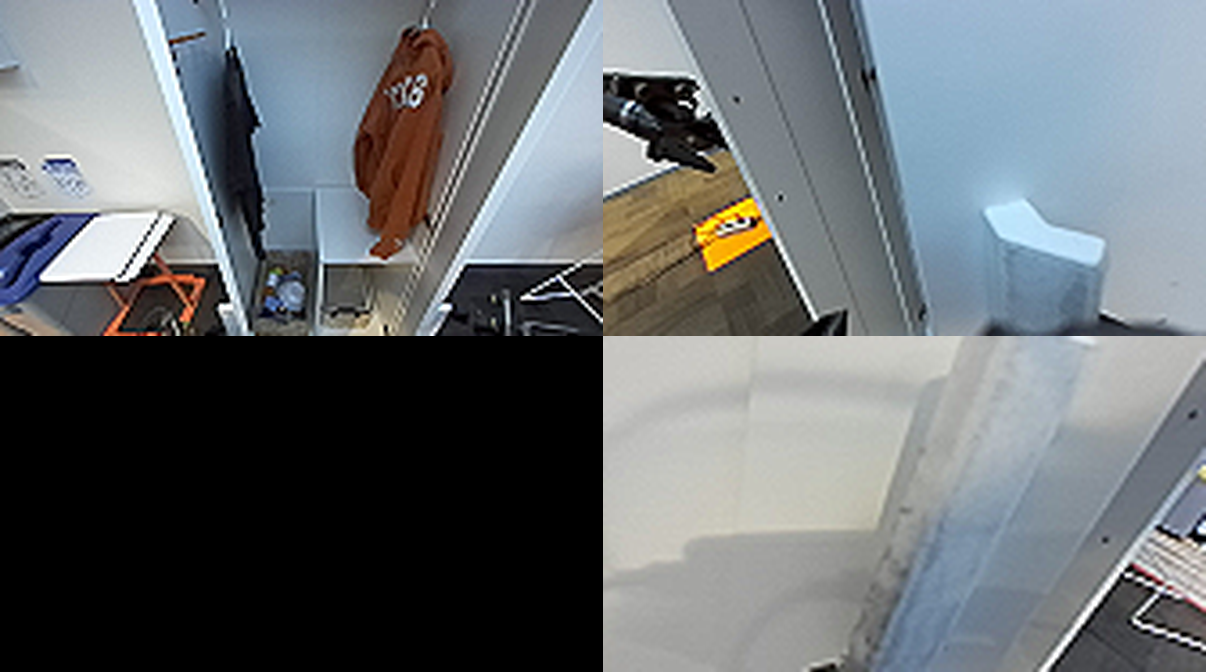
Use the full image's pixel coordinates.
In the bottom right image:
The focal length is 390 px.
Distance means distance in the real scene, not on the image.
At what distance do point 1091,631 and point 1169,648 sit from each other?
44.5cm

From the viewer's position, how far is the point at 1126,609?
6.863 feet

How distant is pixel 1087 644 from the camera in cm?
173.7

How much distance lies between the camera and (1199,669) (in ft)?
5.95

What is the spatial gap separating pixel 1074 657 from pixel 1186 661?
0.68 meters

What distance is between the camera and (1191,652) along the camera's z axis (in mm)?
1911

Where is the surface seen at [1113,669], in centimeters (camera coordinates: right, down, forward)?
(90.1, 71.6, 163.5)

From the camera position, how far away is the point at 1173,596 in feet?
7.71

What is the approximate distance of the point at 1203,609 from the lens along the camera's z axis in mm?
2325

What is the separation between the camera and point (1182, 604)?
2.30 meters

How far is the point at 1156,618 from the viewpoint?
6.838 feet

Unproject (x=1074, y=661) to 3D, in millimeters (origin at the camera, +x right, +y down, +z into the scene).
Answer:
(725, 671, 1617)
